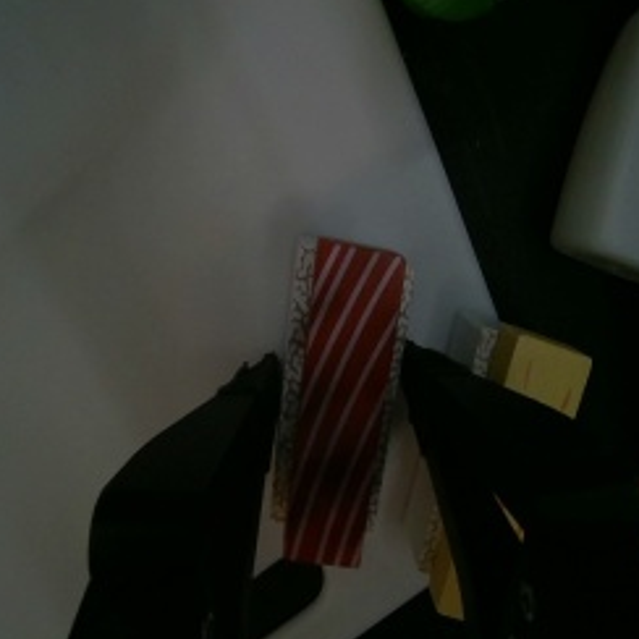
Prompt: Point 307,611 or the salmon sushi at pixel 349,378: which one is nearer the camera?
A) point 307,611
B) the salmon sushi at pixel 349,378
Response: B

Prompt: Estimate how far from the lens the white mat at pixel 142,195 is.
A) 13.2 inches
B) 5.5 inches
C) 3.6 inches
D) 8.5 inches
Response: B

Prompt: Which one is closer up, point 548,302 or point 632,221?
A) point 632,221
B) point 548,302
Response: A

